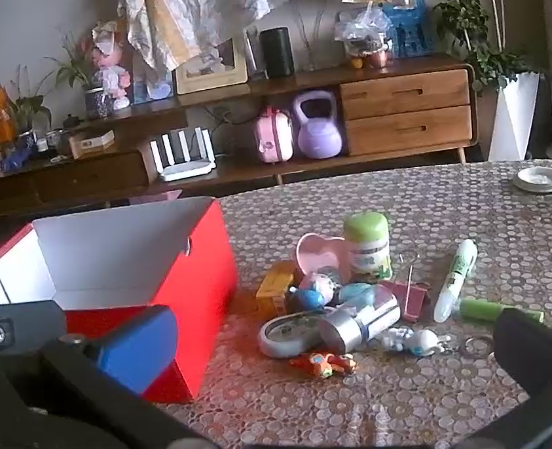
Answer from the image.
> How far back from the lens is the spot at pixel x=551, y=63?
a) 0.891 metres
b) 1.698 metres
b) 1.698 metres
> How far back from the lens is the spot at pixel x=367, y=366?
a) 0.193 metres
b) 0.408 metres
b) 0.408 metres
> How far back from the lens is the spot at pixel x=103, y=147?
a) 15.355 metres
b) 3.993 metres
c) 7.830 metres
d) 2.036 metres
d) 2.036 metres
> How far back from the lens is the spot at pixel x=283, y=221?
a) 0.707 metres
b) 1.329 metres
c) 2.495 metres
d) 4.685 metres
a) 0.707 metres
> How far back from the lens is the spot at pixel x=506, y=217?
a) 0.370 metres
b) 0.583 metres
b) 0.583 metres
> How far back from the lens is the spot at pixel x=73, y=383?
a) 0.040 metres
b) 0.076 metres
b) 0.076 metres
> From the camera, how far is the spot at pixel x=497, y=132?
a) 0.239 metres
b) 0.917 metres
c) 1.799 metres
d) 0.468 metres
c) 1.799 metres
